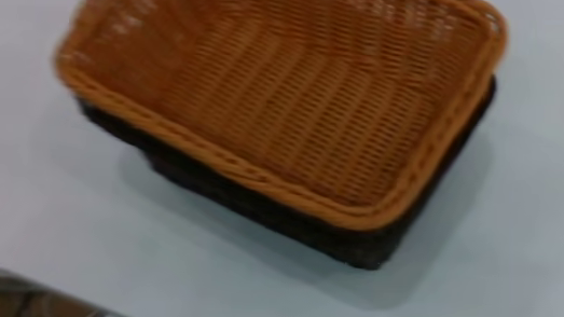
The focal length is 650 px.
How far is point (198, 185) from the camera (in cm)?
55.0
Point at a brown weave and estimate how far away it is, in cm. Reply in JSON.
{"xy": [327, 98], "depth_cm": 57.4}
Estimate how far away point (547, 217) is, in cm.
55.7
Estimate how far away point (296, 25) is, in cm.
59.0
